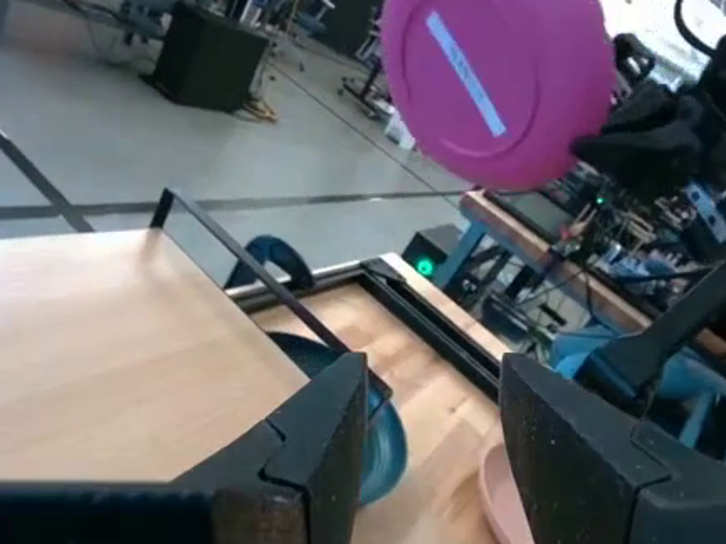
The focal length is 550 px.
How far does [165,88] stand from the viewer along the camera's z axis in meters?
3.856

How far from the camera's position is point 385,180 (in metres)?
4.879

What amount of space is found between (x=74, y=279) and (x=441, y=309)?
0.632 m

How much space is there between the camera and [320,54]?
19.978 feet

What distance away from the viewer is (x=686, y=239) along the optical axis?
379 mm

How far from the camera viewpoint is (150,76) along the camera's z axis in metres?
4.036

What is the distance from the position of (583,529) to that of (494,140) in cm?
33.8

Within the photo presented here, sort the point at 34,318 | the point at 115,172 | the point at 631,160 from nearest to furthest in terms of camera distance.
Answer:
the point at 34,318 < the point at 631,160 < the point at 115,172

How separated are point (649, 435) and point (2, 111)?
3.207 meters

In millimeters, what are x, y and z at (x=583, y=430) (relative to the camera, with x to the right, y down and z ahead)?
(29, 21, 71)

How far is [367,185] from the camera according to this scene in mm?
4508

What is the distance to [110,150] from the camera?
286.5 cm

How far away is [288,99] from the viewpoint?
527.6cm

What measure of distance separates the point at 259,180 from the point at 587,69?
3334 mm

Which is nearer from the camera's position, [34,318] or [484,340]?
[34,318]

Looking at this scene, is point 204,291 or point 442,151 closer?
point 204,291

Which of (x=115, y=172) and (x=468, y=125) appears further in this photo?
(x=115, y=172)

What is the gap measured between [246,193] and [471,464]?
2854 mm

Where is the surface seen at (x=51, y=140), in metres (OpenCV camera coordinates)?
(-1.479, -0.626, 2.664)

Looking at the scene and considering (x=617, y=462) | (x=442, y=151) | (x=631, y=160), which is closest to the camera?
(x=617, y=462)

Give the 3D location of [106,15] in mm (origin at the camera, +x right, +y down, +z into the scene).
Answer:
(-1765, -1769, 3866)

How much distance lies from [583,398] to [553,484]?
0.014m

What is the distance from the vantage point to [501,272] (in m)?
2.843
